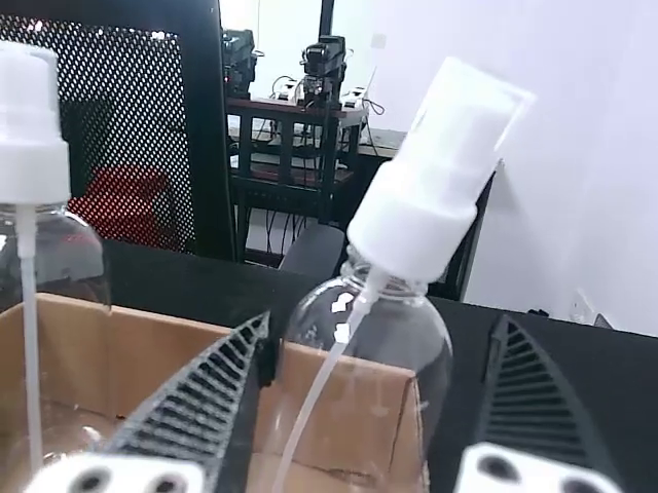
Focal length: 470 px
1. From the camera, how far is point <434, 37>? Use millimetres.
1791 millimetres
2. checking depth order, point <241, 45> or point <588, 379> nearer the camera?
point <588, 379>
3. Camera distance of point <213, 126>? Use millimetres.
395 millimetres
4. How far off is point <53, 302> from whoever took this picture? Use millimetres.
145 millimetres
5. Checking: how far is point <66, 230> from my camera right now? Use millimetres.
142 millimetres
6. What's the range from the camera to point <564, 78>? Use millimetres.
1551 millimetres
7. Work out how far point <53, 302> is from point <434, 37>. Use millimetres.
1900 millimetres
